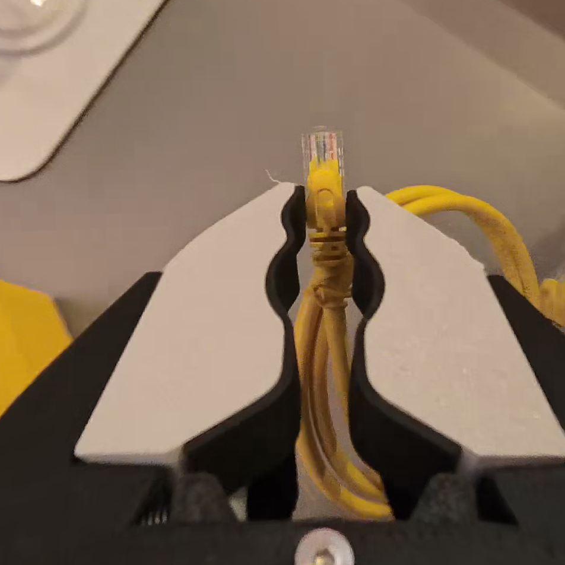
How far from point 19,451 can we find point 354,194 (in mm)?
84

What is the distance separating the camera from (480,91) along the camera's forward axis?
25.8 centimetres

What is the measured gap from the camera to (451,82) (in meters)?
0.262

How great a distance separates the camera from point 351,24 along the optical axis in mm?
280

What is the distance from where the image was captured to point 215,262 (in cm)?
9.9

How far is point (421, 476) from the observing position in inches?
2.78

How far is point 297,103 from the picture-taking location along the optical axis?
0.279 metres

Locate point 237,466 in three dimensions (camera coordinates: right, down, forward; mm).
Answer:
(-6, 26, 73)

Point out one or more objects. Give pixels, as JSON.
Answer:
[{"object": "bundled yellow ethernet cord", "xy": [328, 326]}]

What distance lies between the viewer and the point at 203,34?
299 mm

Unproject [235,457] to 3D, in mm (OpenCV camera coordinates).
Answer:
(-6, 24, 72)

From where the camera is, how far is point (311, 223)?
0.133 meters
